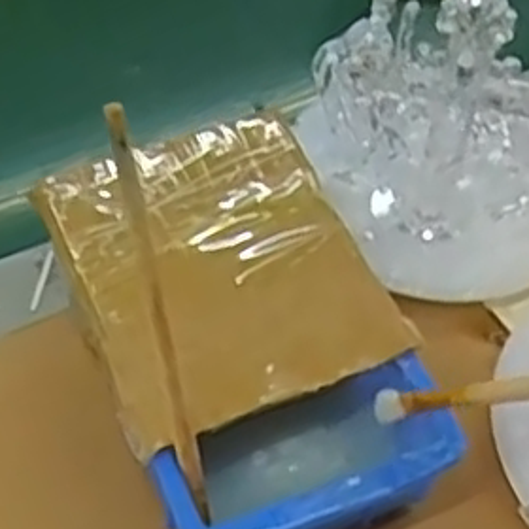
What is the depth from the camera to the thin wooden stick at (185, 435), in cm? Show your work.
Edges: (109, 101), (201, 518)
Real span parallel to the image plane ≈ 12.1 cm
Span in pixels = √((201 - 109)² + (518 - 101)²) = 427 px
Focal length ≈ 1090 px
Distance = focal length · real span / span in pixels = 1090 · 12.1 / 427 = 30.9 cm
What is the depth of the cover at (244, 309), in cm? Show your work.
Edges: (89, 339), (349, 234)
Real span parallel to the image plane ≈ 9.7 cm
Span in pixels = √((349 - 89)² + (339 - 234)²) = 280 px
Distance = focal length · real span / span in pixels = 1090 · 9.7 / 280 = 37.8 cm
